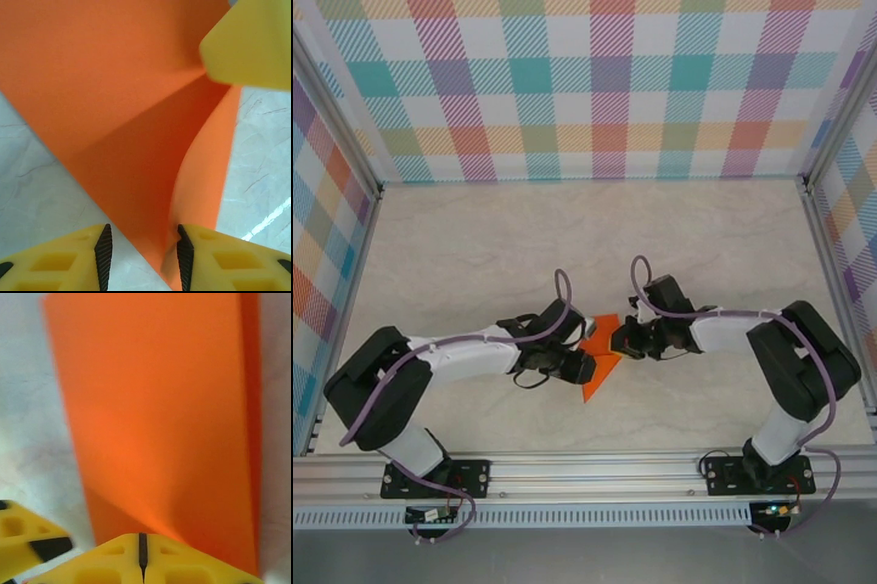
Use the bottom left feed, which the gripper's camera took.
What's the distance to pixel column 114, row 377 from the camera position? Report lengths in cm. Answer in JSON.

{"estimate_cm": 11.3}

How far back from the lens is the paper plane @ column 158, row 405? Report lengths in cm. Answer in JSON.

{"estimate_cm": 10.0}

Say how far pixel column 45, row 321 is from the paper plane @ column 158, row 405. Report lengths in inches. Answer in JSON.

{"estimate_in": 3.1}

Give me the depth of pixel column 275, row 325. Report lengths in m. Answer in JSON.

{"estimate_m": 0.069}

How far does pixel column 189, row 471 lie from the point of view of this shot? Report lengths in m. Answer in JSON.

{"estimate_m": 0.098}

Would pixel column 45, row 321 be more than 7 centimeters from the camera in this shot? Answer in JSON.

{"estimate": true}

